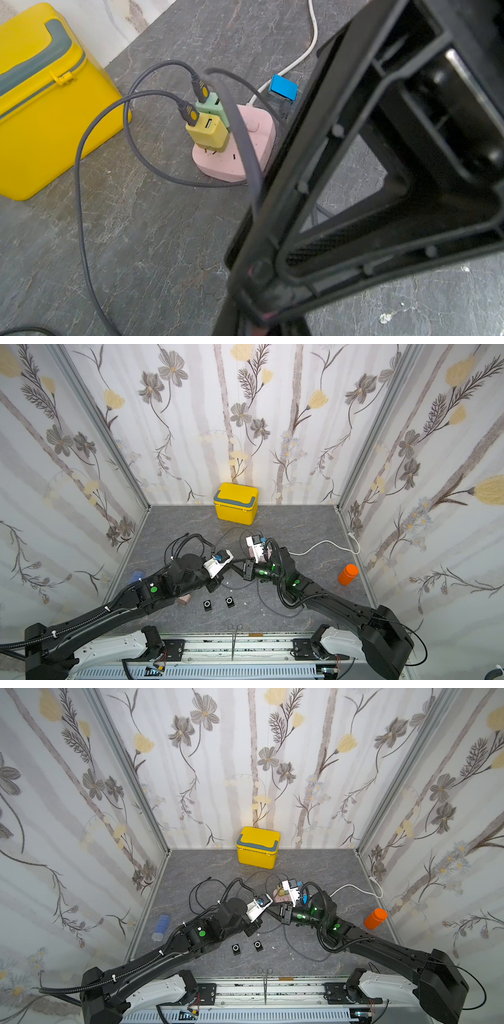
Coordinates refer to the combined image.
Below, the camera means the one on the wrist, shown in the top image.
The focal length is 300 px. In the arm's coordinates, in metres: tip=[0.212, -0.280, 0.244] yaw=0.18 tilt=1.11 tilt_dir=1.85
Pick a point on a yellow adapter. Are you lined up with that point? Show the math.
Yellow adapter: pixel (208, 132)
Going straight down, the gripper lands at: (258, 298)
Offset right in the image ≈ -0.091 m
Offset up in the image ≈ 0.188 m
Image right, in the arm's axes = (cos(yaw), sin(yaw)) = (cos(0.18), sin(0.18)) = (0.984, 0.179)
Image up, in the arm's axes = (-sin(yaw), cos(yaw)) = (-0.179, 0.984)
Move = offset right · image right + offset up · image up = -0.091 · (0.984, 0.179) + 0.188 · (-0.179, 0.984) = (-0.123, 0.169) m
New position = tip + move = (0.212, -0.280) + (-0.123, 0.169) = (0.089, -0.111) m
Length of the move = √((-0.123)² + 0.169²) = 0.209 m
Lined up (within 0.02 m)? 0.209 ≥ 0.02, so no
